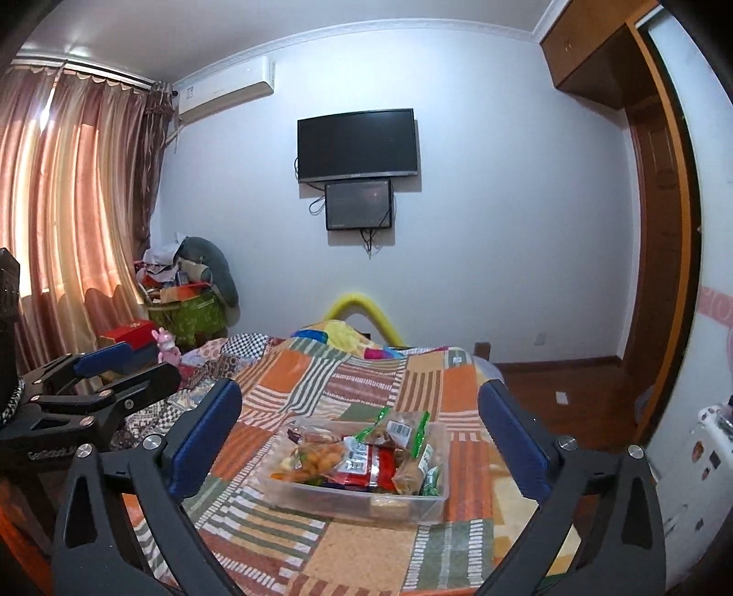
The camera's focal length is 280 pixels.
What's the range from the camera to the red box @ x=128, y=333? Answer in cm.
92.8
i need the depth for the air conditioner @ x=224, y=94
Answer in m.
1.412
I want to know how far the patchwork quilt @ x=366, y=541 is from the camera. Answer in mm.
268
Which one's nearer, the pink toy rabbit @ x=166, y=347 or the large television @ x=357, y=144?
pink toy rabbit
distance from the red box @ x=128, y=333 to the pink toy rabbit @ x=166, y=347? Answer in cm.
19.6
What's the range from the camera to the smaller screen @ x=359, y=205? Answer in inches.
61.1
